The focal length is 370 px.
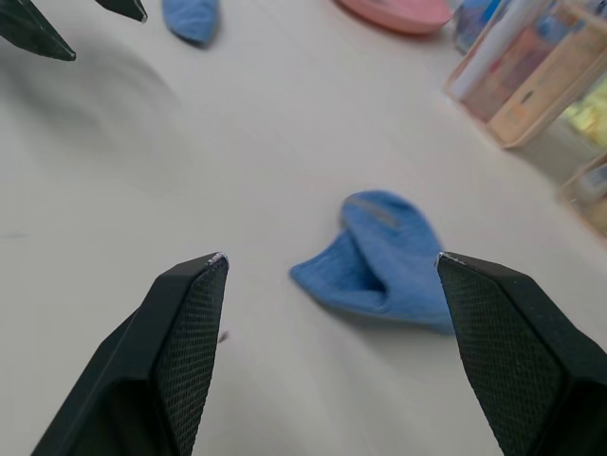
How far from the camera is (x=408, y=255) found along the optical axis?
0.235 meters

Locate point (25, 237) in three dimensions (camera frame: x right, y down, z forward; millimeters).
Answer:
(-134, 5, 177)

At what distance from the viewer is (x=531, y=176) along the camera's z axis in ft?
1.254

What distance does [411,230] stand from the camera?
0.257 meters

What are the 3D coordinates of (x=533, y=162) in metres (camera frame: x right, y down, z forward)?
(0.255, -0.070, 0.402)

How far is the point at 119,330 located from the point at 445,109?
0.421m

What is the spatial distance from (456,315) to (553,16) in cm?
37.9

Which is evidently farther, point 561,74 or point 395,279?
point 561,74

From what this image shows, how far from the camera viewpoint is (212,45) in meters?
0.333

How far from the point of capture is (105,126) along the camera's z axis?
23.5 centimetres

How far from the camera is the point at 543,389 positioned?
61mm

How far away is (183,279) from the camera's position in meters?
0.075

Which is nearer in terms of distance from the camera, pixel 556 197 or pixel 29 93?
pixel 29 93

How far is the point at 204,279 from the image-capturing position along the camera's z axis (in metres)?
0.083

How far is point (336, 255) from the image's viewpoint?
0.225m

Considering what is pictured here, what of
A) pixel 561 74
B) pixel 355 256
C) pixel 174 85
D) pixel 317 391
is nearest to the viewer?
pixel 317 391

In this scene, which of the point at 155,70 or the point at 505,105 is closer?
the point at 155,70

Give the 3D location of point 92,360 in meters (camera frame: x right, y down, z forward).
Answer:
(-0.035, 0.022, 0.061)

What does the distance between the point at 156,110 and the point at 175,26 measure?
0.388ft

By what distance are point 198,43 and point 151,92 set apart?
0.294ft

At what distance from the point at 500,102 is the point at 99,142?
0.385 metres

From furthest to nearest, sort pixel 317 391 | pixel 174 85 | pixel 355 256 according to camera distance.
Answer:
pixel 174 85 > pixel 355 256 > pixel 317 391

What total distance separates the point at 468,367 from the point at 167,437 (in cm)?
6.7
